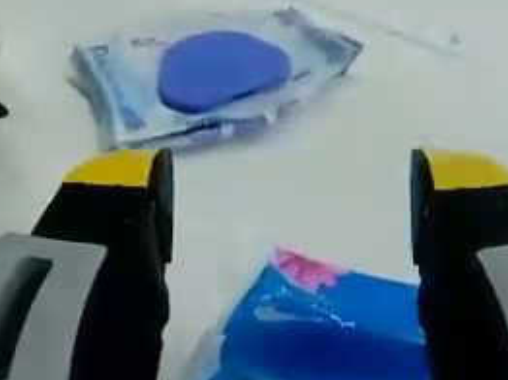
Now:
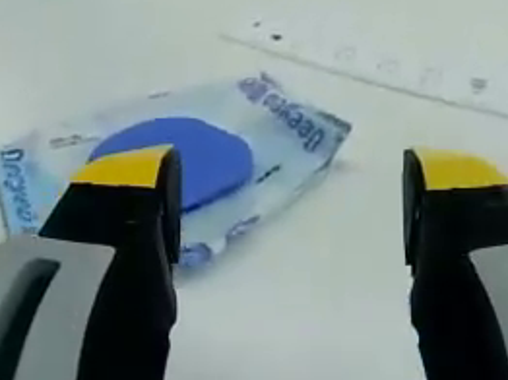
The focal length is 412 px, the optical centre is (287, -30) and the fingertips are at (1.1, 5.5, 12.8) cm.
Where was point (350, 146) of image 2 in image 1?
[360, 63]
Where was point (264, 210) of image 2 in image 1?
[302, 96]
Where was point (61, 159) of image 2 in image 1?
[141, 58]
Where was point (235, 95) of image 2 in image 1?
[273, 20]
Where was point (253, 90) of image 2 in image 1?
[285, 17]
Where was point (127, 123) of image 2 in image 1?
[191, 32]
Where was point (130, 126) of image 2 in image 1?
[194, 35]
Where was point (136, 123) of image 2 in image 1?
[199, 32]
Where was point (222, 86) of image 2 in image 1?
[262, 12]
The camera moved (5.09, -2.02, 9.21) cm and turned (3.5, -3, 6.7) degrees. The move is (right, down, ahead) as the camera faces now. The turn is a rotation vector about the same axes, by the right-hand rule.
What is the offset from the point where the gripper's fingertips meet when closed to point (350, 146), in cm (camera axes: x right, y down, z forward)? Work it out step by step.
In image 1: (360, 63)
Lens distortion: too large to triangulate
Depth: about 25.9 cm
Right of the camera: about 4.3 cm
Down from the camera: about 11.9 cm
Offset = (right, down, depth) - fingertips = (4.3, 11.9, 25.9) - (1.1, 5.5, 12.8) = (3.2, 6.4, 13.1) cm
Between the fingers? no
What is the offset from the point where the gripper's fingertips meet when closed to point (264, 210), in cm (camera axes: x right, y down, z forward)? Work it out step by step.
In image 1: (302, 96)
Lens distortion: too large to triangulate
Depth: about 19.4 cm
Right of the camera: about -1.2 cm
Down from the camera: about 12.9 cm
Offset = (right, down, depth) - fingertips = (-1.2, 12.9, 19.4) - (1.1, 5.5, 12.8) = (-2.3, 7.4, 6.6) cm
Between the fingers? no
